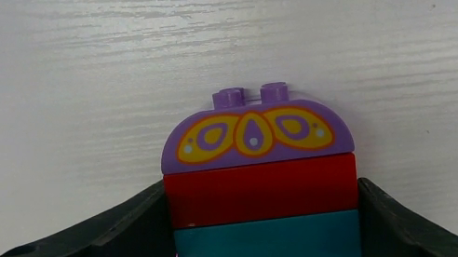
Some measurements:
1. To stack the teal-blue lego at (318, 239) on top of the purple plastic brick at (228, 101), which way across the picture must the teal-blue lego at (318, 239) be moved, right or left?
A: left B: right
A: left
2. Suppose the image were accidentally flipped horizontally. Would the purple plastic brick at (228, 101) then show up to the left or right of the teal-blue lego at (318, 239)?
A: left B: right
B: right
